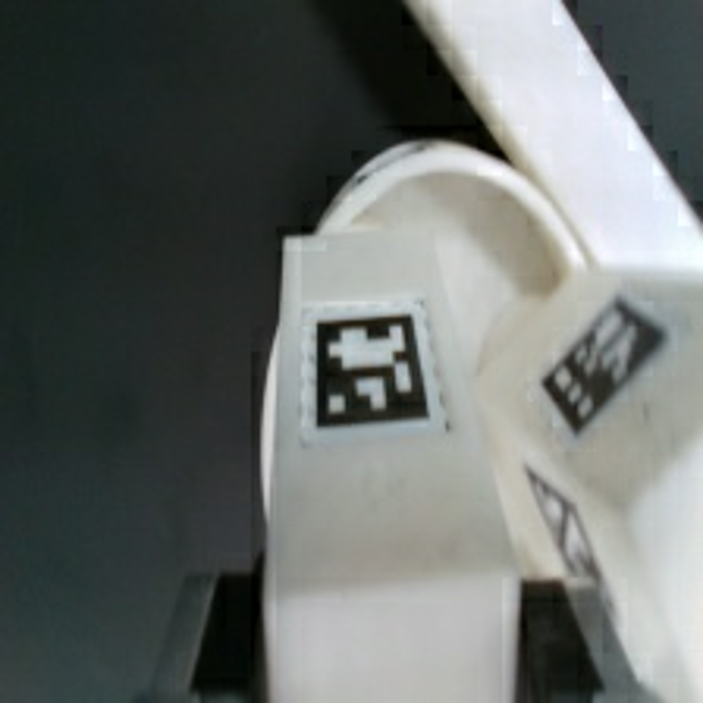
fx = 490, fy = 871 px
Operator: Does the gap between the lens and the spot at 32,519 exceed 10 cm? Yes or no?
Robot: Yes
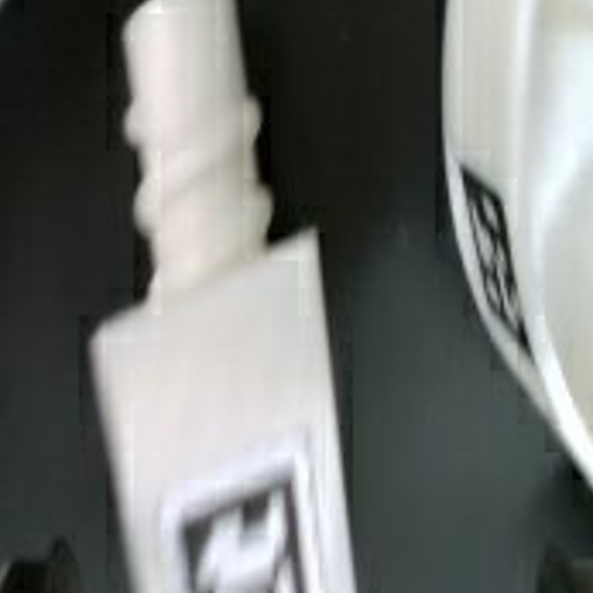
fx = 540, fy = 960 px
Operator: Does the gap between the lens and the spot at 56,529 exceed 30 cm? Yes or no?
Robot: No
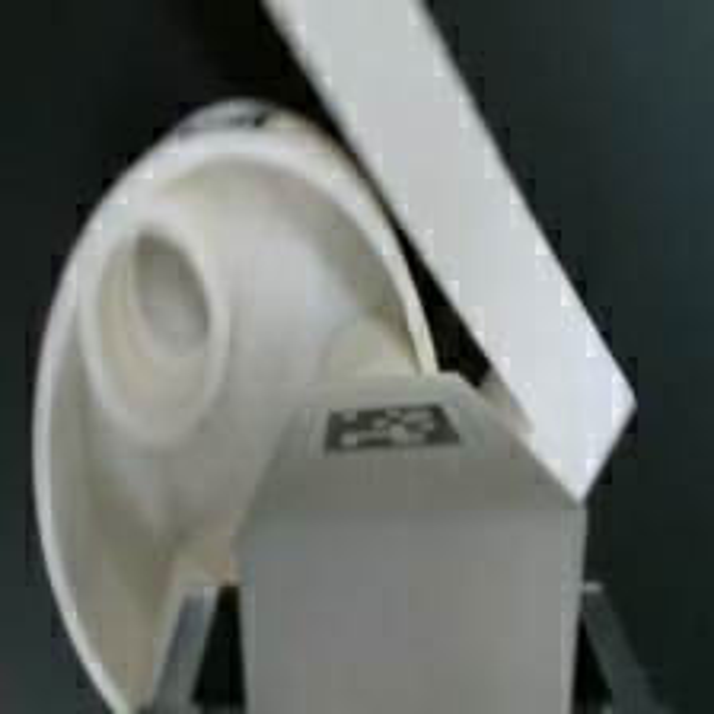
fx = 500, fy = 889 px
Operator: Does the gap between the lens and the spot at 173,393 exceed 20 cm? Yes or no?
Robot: No
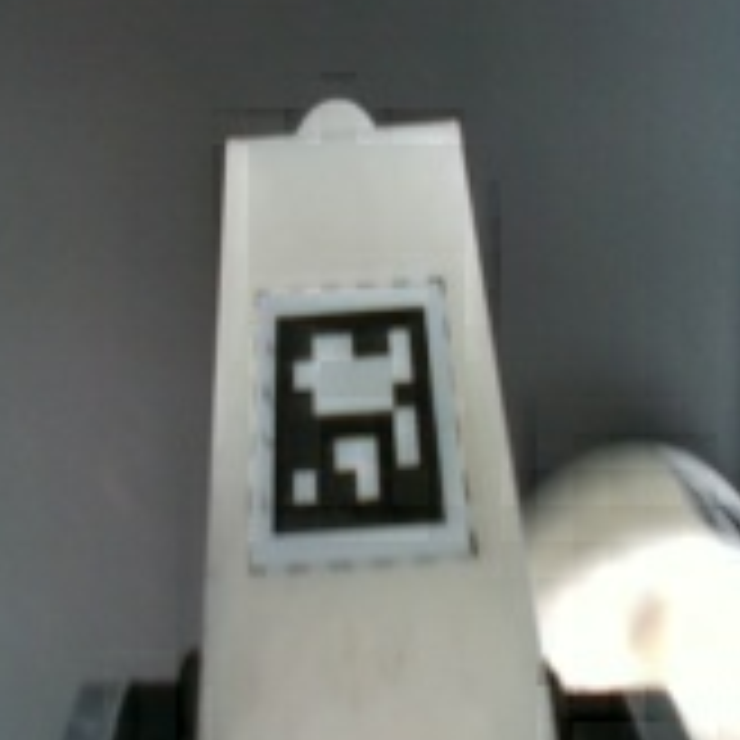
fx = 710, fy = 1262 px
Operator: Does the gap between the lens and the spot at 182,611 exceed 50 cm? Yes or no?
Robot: No
